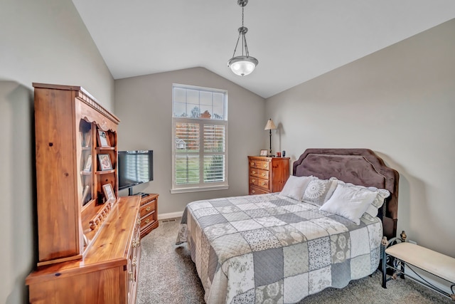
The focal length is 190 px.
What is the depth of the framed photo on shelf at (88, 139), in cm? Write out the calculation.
Endpoints: (88, 132), (88, 147)
True size ≈ 12.3 cm
Size in the image = 147 − 132 = 15 px
Distance from the camera = focal length × true size / size in the image = 190 × 12.3 / 15 = 155.8 cm
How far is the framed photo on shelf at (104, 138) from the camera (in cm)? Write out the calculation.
Endpoints: (104, 131), (104, 146)
True size ≈ 15.7 cm
Size in the image = 146 − 131 = 15 px
Distance from the camera = focal length × true size / size in the image = 190 × 15.7 / 15 = 198.9 cm
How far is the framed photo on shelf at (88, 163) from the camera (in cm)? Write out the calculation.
Endpoints: (90, 154), (86, 172)
True size ≈ 14.1 cm
Size in the image = √((90 − 86)² + (172 − 154)²) = 18 px
Distance from the camera = focal length × true size / size in the image = 190 × 14.1 / 18 = 148.8 cm
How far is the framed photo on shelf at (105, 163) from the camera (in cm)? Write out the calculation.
Endpoints: (103, 153), (106, 170)
True size ≈ 17.4 cm
Size in the image = √((106 − 103)² + (170 − 153)²) = 17 px
Distance from the camera = focal length × true size / size in the image = 190 × 17.4 / 17 = 194.5 cm
